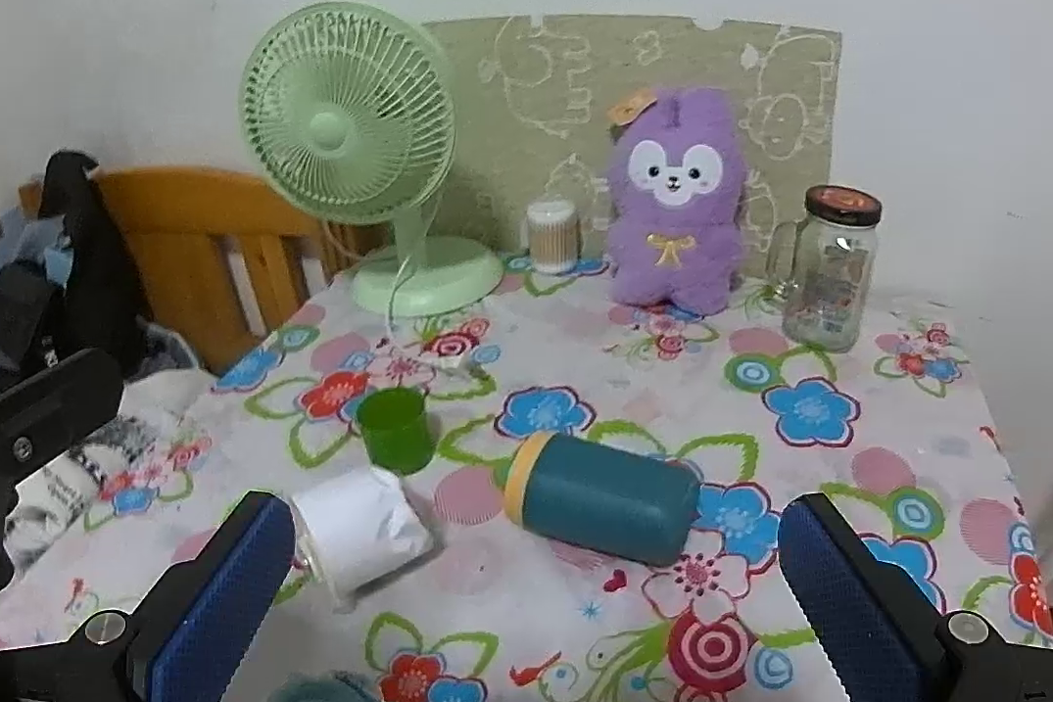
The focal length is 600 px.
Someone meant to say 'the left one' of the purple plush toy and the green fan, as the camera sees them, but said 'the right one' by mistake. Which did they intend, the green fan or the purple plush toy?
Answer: the green fan
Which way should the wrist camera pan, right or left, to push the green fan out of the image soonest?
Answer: right
